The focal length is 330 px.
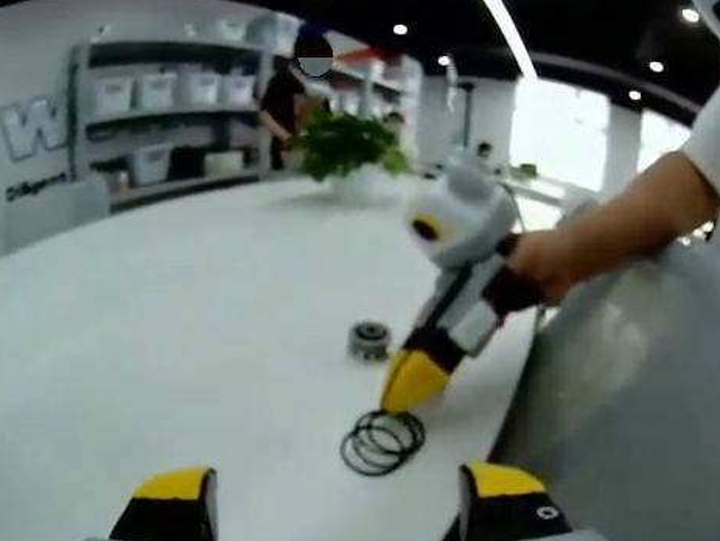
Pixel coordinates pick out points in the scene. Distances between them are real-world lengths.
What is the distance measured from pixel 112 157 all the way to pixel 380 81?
9.645 ft

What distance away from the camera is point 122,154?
196.9 cm

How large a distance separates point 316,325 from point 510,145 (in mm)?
5275

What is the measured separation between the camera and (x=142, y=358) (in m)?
0.264

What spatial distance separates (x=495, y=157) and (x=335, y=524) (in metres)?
5.442

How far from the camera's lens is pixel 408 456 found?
0.197 m

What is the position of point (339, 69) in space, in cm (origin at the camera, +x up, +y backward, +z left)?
(206.0, -291.7, 15.3)

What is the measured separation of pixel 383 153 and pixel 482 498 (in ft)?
3.009

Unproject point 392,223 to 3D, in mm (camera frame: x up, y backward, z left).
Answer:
(117, -804, -80)

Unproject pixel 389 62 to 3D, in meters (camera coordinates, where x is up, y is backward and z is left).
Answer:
(2.844, -3.869, -0.457)

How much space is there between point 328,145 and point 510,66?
509.6 centimetres

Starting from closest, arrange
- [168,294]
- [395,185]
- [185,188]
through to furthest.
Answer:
[168,294], [395,185], [185,188]

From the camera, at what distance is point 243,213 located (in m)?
0.830

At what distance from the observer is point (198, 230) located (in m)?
0.679

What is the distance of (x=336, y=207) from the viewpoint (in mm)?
932

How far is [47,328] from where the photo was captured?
283 mm

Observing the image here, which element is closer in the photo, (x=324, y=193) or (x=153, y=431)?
(x=153, y=431)

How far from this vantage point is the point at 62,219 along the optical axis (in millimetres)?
827

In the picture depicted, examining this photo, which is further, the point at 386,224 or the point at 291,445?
the point at 386,224

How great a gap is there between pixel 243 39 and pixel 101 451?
2.945 m

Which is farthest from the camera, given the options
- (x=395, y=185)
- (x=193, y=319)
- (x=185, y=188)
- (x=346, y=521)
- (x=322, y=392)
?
(x=185, y=188)

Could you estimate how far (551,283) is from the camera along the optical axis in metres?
0.238

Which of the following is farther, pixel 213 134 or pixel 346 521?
pixel 213 134
